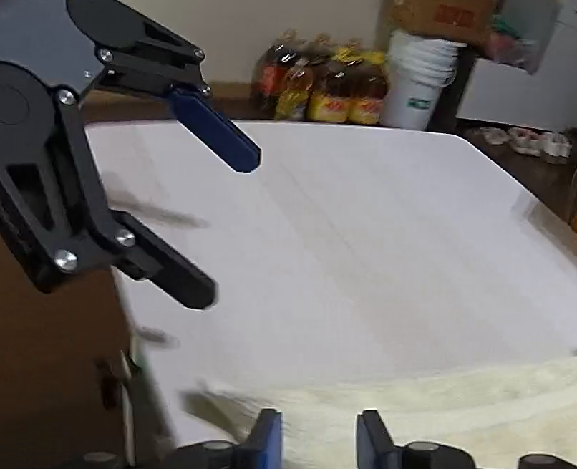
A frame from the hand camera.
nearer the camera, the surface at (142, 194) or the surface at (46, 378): surface at (142, 194)
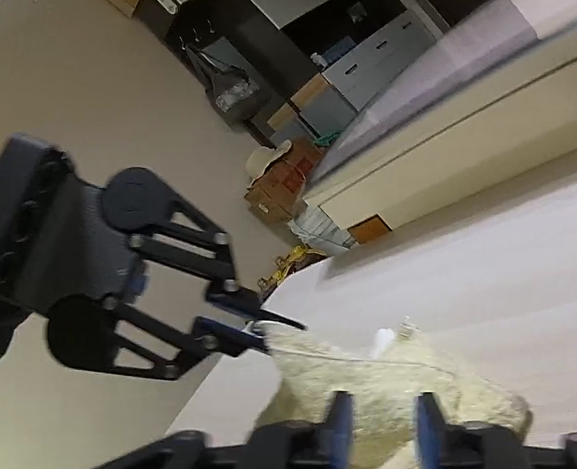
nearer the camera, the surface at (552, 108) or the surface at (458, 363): surface at (458, 363)
